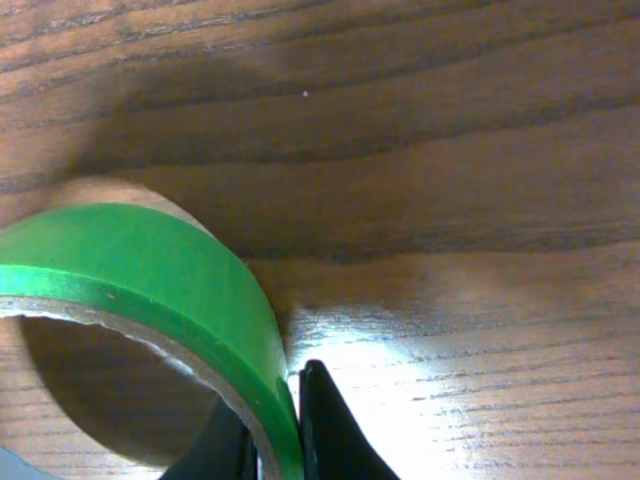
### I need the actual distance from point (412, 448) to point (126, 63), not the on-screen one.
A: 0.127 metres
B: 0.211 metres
A: 0.127 metres

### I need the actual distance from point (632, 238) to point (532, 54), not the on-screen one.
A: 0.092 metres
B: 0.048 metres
B: 0.048 metres

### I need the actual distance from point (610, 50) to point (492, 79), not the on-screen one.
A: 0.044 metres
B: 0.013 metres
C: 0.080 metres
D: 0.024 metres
D: 0.024 metres

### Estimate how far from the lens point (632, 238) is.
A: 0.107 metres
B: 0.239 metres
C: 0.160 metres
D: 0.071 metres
A: 0.107 metres

